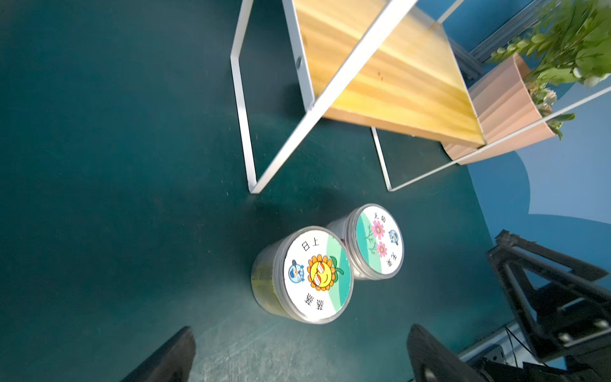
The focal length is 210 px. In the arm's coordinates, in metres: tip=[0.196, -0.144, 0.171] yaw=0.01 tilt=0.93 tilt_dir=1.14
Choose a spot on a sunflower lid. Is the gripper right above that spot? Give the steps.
Sunflower lid: pixel (317, 265)
Spot straight below the gripper: (228, 301)
Gap right in the image ≈ 0.058 m
Gap up in the image ≈ 0.030 m
Image right, in the arm's axes = (cos(yaw), sin(yaw)) = (cos(0.01), sin(0.01)) = (1.000, 0.010)
Image up, in the arm's axes = (-sin(yaw), cos(yaw)) = (-0.010, 1.000)
Move = gap right × image right + gap up × image up = 0.058 × (1.000, 0.010) + 0.030 × (-0.010, 1.000) = (0.058, 0.031) m
Target = tip + move = (0.196, -0.144) + (0.058, 0.031) = (0.254, -0.113) m
Distance to move = √(0.058² + 0.031²) = 0.066 m
Lined up (within 0.02 m)? 0.066 ≥ 0.02, so no
